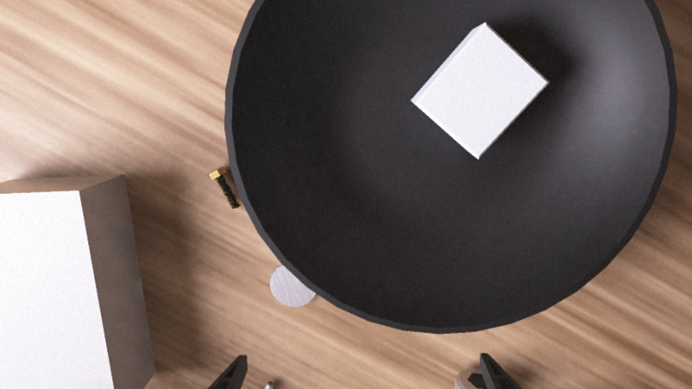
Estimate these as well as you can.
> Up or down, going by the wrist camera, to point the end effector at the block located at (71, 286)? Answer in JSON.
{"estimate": "up"}
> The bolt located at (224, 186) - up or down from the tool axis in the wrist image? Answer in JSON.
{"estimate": "up"}
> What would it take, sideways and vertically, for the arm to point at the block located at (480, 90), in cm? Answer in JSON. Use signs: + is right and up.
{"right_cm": 4.6, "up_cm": 9.7}
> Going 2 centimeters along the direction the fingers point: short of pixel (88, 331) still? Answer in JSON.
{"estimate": true}
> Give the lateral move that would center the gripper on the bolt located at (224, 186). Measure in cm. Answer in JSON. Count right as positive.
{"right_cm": -6.6}
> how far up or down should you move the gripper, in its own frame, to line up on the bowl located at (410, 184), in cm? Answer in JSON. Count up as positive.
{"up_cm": 5.2}
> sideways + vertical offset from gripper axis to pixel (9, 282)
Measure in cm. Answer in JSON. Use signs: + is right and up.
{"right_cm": -15.2, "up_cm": 1.5}
